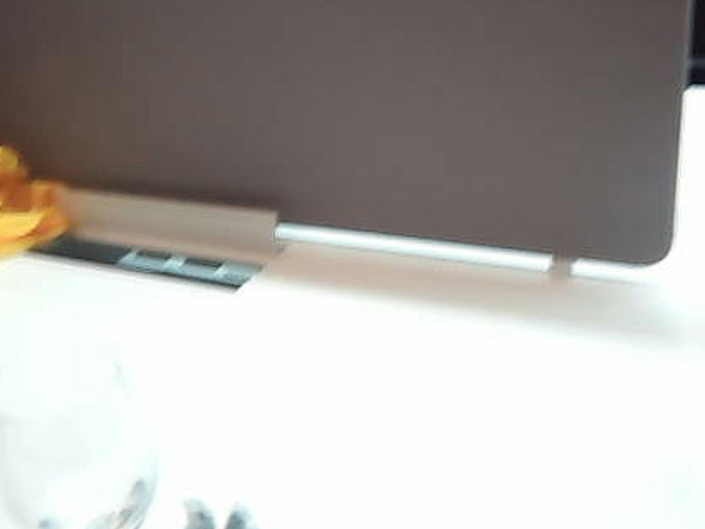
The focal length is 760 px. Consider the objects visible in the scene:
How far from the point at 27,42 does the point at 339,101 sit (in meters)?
0.459

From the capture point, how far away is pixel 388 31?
0.748m

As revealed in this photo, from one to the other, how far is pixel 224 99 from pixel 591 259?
0.437m

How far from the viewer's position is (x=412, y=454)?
58.7 cm

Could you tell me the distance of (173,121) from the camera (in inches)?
36.27

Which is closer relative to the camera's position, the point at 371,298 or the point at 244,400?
the point at 244,400

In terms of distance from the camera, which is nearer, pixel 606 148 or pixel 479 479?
pixel 479 479

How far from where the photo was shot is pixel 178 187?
0.973 m

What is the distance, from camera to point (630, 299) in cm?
75.6

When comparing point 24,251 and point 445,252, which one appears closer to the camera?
point 445,252

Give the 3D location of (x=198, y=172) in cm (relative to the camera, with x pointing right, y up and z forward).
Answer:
(-19.3, 11.6, 94.4)

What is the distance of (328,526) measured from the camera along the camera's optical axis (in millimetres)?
529

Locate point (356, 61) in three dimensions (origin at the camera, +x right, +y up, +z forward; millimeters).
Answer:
(4, 208, 777)

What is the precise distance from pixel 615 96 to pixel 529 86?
0.074m

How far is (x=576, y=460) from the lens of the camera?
22.37 inches

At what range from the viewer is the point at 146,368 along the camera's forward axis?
72.2 centimetres

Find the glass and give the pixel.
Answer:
(71, 459)

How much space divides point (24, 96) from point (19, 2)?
13.1cm
